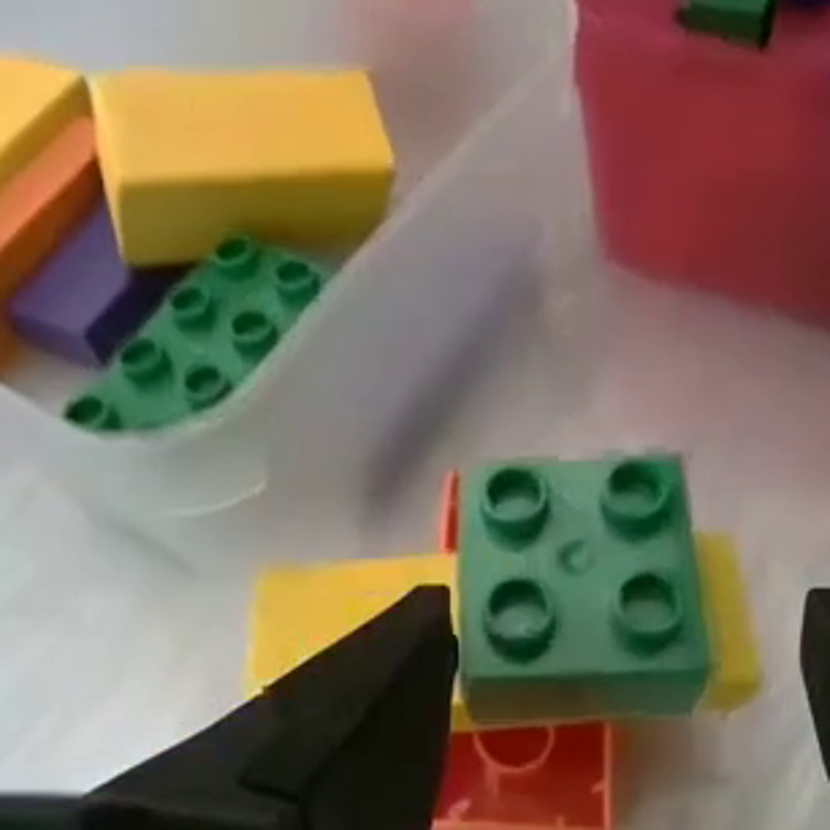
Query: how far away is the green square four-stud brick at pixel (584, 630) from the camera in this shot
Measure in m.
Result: 0.11
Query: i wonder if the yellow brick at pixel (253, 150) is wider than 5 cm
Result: Nope.
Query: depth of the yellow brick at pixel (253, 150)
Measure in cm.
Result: 19
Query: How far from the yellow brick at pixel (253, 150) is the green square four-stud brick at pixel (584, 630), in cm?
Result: 14
